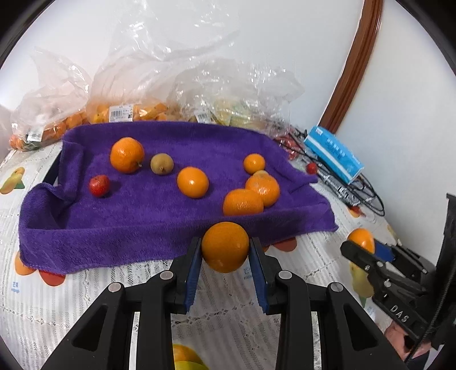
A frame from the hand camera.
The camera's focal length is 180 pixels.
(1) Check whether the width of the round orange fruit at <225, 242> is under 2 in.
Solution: yes
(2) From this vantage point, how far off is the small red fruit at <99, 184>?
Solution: I'd say 14 cm.
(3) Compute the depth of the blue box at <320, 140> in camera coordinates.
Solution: 36 cm.
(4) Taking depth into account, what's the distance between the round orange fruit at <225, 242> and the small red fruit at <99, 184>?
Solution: About 14 cm.
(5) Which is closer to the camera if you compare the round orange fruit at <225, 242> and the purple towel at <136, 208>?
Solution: the round orange fruit
